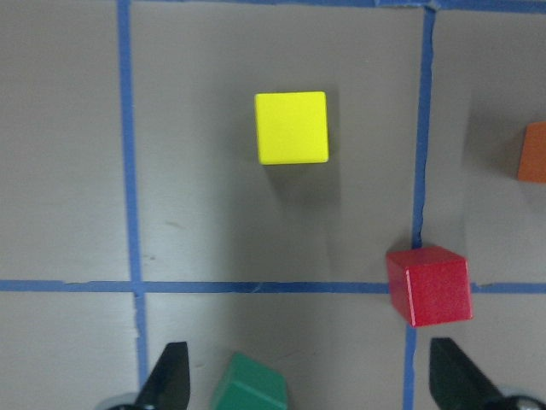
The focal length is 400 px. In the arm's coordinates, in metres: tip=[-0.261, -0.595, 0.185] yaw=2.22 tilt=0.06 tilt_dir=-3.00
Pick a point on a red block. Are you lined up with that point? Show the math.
Red block: at (429, 282)
Spot straight below the gripper: (285, 260)
Gap right in the image ≈ 0.106 m
Gap up in the image ≈ -0.010 m
Image right, in the arm's axes = (cos(yaw), sin(yaw)) = (cos(2.22), sin(2.22)) = (-0.605, 0.797)
Image up, in the arm's axes = (-sin(yaw), cos(yaw)) = (-0.797, -0.605)
Move = gap right × image right + gap up × image up = 0.106 × (-0.605, 0.797) + (-0.010) × (-0.797, -0.605) = (-0.056, 0.091) m
Target = tip + move = (-0.261, -0.595) + (-0.056, 0.091) = (-0.317, -0.504) m
Distance to move = √((-0.056)² + 0.091²) = 0.107 m
Lined up (within 0.02 m)? 0.107 ≥ 0.02, so no
